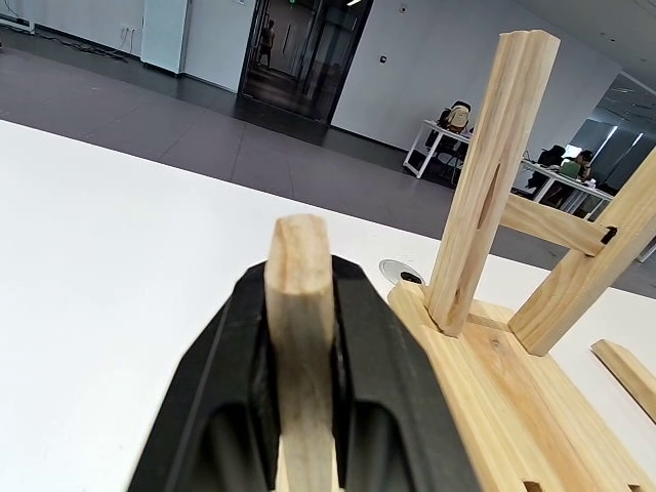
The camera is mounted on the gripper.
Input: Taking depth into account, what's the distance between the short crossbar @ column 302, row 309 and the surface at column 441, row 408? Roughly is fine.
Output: ~3 centimetres
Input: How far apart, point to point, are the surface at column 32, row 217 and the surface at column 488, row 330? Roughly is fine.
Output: ~42 centimetres
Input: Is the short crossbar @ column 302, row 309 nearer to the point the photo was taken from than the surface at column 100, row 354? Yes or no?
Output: Yes
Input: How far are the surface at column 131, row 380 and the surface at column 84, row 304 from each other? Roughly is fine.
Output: ~7 centimetres
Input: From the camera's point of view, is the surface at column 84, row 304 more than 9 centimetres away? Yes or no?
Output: Yes
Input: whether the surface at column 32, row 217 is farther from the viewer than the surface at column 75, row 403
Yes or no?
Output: Yes
